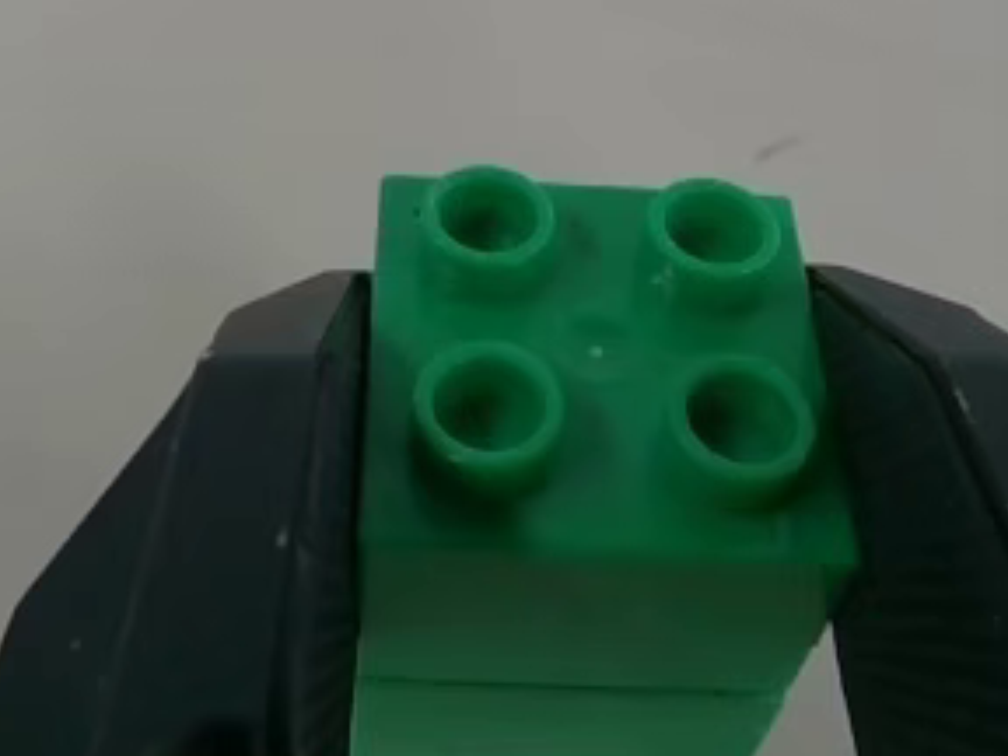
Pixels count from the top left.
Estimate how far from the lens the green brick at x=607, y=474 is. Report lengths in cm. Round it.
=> 8
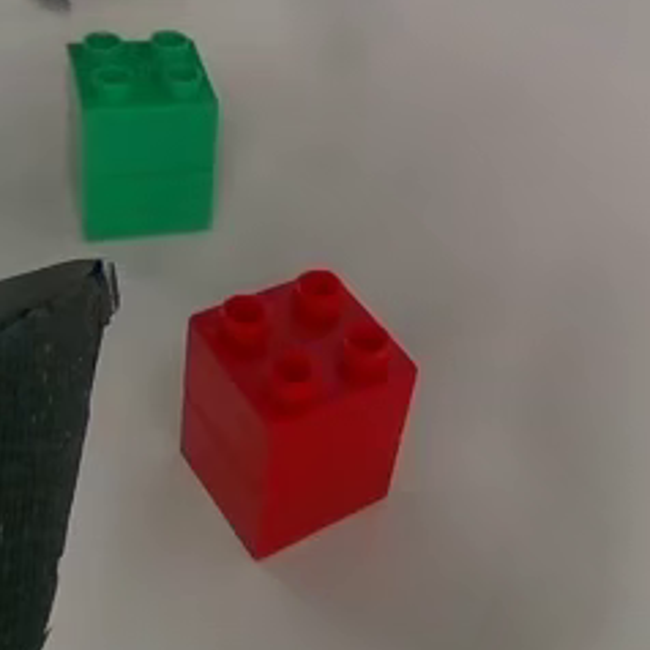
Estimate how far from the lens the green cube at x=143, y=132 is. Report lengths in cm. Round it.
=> 24
